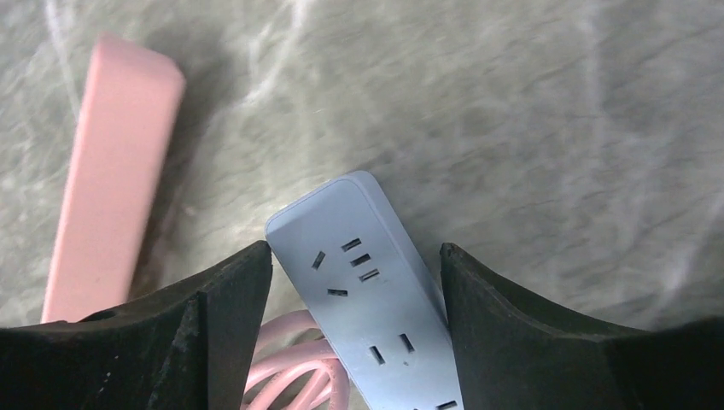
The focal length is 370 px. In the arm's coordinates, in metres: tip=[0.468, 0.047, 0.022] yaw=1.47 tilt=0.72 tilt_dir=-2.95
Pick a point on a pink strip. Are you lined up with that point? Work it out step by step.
Pink strip: at (134, 84)
Going straight down, the gripper lands at: (354, 249)
Gap right in the image ≈ -0.068 m
Gap up in the image ≈ 0.063 m
Image right, in the arm's axes = (cos(yaw), sin(yaw)) = (cos(1.47), sin(1.47)) = (0.101, 0.995)
Image up, in the arm's axes = (-sin(yaw), cos(yaw)) = (-0.995, 0.101)
Move = gap right * image right + gap up * image up = -0.068 * (0.101, 0.995) + 0.063 * (-0.995, 0.101) = (-0.070, -0.061) m
New position = tip + move = (0.468, 0.047) + (-0.070, -0.061) = (0.398, -0.014) m
Length of the move = sqrt((-0.070)^2 + (-0.061)^2) = 0.093 m
Lined up (within 0.02 m)? 0.093 >= 0.02, so no
